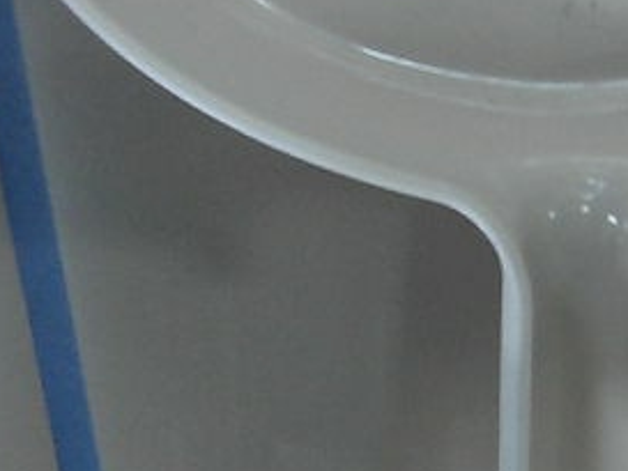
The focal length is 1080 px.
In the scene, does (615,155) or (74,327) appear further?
(74,327)

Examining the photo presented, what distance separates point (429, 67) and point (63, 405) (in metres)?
0.117

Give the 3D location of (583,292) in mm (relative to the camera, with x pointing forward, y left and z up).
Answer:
(183, -47, -10)

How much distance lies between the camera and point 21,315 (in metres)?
0.259

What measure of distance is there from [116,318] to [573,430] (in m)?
0.116

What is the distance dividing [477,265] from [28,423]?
11.3 centimetres

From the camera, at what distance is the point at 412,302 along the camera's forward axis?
25.0cm

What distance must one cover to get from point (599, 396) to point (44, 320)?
0.133m

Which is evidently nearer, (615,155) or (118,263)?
(615,155)

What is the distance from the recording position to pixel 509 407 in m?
0.185

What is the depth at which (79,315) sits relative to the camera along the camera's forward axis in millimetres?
257

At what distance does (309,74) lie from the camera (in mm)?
214

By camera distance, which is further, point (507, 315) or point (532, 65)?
point (532, 65)

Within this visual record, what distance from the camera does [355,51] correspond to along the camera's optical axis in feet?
0.755

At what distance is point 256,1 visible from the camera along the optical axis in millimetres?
229

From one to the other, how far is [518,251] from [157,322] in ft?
0.350

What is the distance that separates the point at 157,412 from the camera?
10.32 inches

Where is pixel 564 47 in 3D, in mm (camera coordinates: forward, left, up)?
(227, -53, 40)

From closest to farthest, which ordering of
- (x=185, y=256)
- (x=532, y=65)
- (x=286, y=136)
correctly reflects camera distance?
(x=286, y=136) → (x=532, y=65) → (x=185, y=256)

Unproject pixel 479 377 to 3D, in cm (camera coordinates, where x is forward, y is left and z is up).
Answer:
(25.3, -3.9, -3.4)

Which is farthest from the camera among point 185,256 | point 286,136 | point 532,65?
point 185,256

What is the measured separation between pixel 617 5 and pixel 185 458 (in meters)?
0.146

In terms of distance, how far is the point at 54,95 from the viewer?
0.245 m
